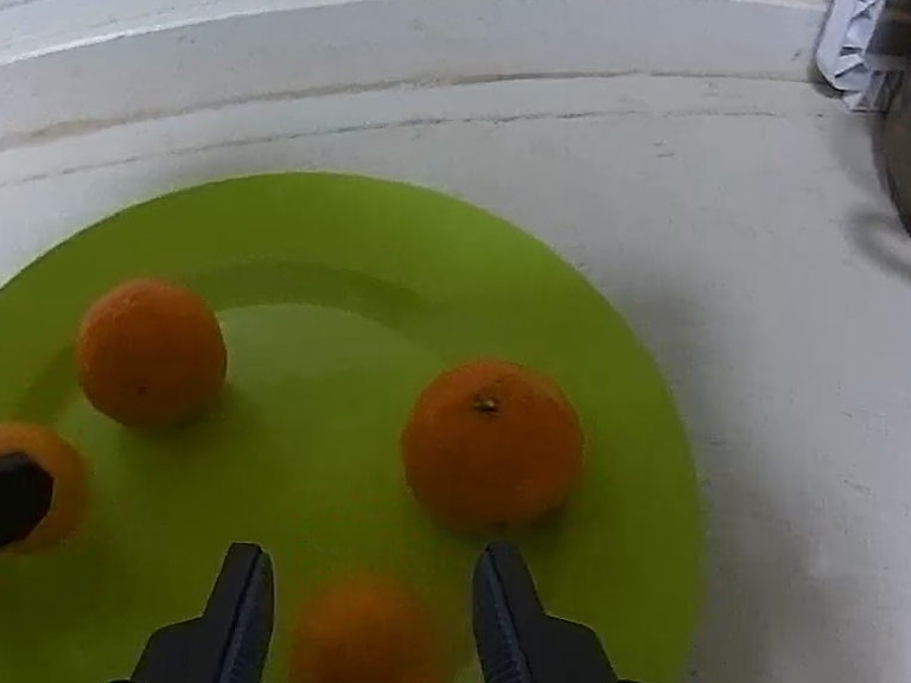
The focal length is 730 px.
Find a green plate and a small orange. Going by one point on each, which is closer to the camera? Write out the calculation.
Green plate: pixel (345, 292), depth ≈ 22.1 cm
Small orange: pixel (154, 356), depth ≈ 17.6 cm
Compare the depths: 17.6 < 22.1
Closer to the camera: small orange
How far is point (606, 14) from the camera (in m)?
0.28
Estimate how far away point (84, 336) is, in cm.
18.0
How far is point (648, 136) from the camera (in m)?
0.28
